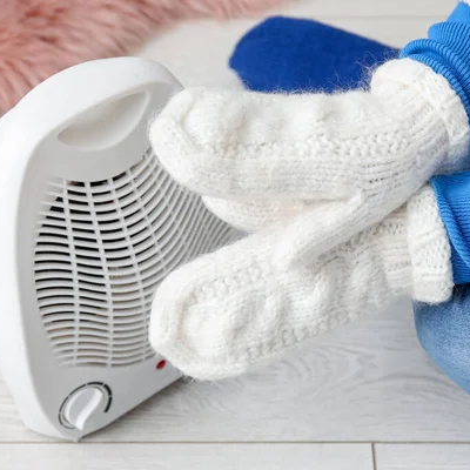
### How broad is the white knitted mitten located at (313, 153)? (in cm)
10

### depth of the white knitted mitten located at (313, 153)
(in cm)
85

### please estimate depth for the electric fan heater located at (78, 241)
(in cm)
94

